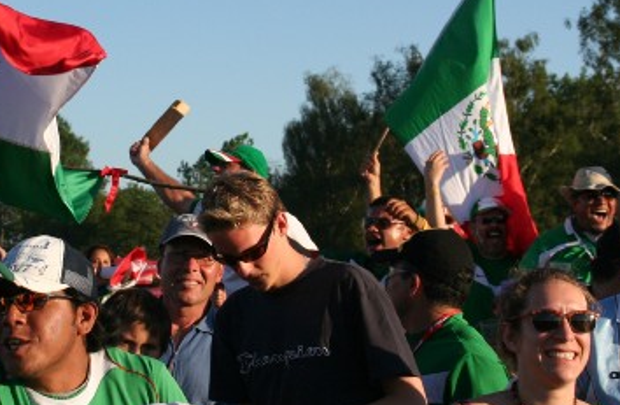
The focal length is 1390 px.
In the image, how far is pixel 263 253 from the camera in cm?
450

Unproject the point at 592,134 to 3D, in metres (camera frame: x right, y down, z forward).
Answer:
(12.14, -2.93, 59.95)

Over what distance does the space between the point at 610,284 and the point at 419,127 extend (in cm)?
414

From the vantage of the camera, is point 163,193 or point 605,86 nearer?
point 163,193

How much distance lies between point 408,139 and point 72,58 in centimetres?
288

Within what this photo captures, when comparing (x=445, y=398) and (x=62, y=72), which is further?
(x=62, y=72)

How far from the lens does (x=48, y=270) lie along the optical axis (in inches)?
166

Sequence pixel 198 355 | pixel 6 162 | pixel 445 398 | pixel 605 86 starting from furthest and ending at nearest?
1. pixel 605 86
2. pixel 6 162
3. pixel 198 355
4. pixel 445 398

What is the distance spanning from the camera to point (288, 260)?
458 centimetres

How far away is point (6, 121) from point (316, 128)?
6427 cm

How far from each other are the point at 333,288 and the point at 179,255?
1.99m

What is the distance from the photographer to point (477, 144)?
9.89 metres

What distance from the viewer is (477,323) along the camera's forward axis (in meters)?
8.17

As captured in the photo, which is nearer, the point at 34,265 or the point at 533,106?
the point at 34,265

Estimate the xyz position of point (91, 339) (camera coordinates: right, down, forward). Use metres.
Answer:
(-0.68, 0.43, 4.37)

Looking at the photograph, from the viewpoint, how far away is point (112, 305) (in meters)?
7.47

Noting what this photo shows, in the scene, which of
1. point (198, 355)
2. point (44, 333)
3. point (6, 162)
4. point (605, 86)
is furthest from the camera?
point (605, 86)

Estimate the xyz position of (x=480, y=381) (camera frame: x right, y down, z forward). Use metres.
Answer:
(0.62, 0.65, 5.04)

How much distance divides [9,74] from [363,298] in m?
4.34

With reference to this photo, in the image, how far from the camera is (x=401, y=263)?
5.47 m

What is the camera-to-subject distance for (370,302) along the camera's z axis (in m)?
4.48

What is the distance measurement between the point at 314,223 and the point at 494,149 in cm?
5931

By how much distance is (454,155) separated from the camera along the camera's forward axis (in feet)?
32.5
